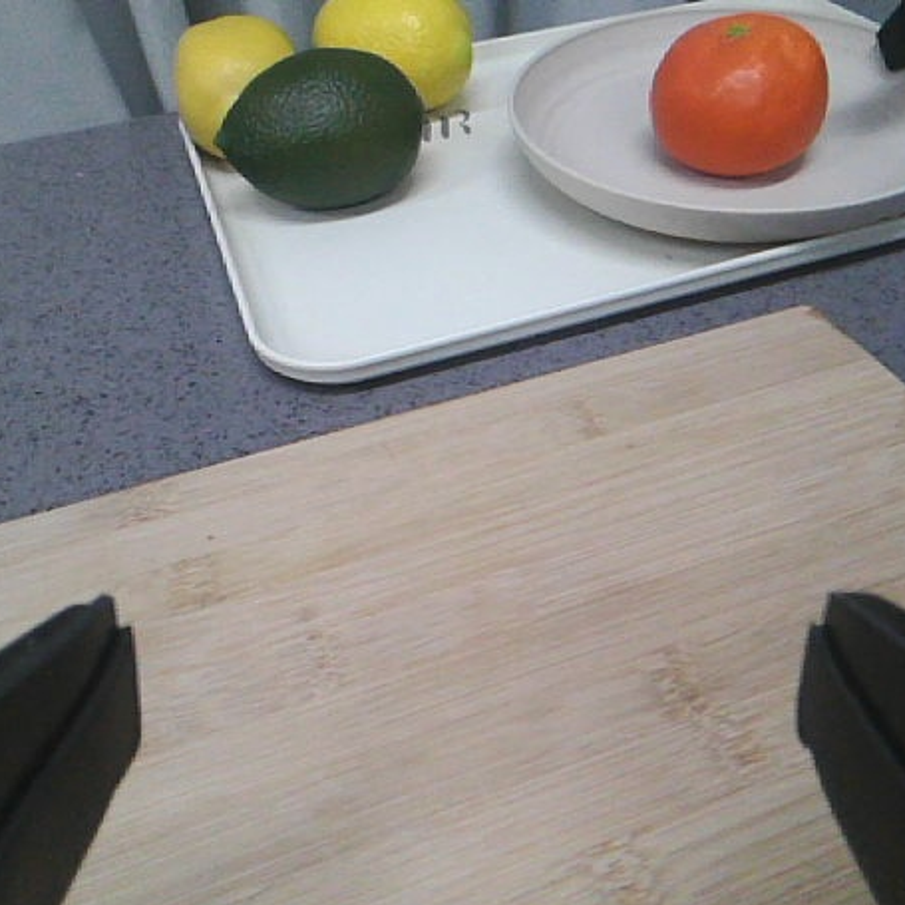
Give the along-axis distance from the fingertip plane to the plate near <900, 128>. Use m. 0.375
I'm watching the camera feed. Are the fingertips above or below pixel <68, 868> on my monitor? above
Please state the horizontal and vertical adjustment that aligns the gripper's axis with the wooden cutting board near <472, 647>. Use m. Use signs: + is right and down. (0.003, 0.060)
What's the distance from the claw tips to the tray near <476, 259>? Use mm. 301
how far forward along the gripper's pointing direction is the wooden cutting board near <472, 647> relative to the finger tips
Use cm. 10.9
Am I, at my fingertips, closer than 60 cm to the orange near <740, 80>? yes
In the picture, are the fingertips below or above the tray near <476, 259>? below
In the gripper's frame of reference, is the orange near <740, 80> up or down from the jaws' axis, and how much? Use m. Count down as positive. -0.067
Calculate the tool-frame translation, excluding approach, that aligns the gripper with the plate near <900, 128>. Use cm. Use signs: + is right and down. (20.4, -4.5)
